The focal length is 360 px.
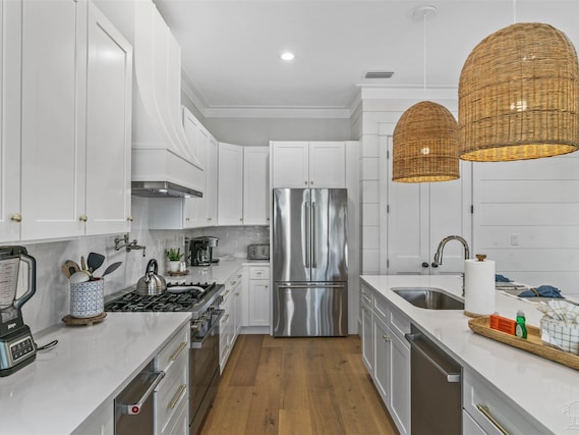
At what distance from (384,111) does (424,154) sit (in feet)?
7.14

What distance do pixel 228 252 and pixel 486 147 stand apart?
397cm

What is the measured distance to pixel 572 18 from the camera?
8.94ft

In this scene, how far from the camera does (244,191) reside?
182 inches

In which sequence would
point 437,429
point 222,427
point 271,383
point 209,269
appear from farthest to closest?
1. point 209,269
2. point 271,383
3. point 222,427
4. point 437,429

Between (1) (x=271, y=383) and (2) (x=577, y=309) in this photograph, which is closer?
(2) (x=577, y=309)

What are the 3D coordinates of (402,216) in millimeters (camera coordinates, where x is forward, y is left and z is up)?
(4187, -1306, 12)

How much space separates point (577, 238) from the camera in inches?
168

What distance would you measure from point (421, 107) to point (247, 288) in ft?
9.63

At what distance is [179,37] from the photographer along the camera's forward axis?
3.00 meters

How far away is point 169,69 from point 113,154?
3.23 feet

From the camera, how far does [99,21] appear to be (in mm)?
1609

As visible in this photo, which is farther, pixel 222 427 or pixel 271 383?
pixel 271 383

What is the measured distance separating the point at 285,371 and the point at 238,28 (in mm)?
2937

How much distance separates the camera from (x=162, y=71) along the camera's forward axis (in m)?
2.33

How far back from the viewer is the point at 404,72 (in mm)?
3727

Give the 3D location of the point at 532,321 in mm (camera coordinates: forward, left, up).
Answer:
(1762, -1188, -507)

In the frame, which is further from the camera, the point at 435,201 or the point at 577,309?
the point at 435,201

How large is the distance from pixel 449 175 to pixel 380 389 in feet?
5.18

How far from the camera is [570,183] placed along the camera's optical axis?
4247mm

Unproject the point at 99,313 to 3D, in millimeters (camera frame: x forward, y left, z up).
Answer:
(1826, 948, -477)

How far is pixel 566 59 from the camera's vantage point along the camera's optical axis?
123 centimetres

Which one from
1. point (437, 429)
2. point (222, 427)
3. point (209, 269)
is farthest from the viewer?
point (209, 269)
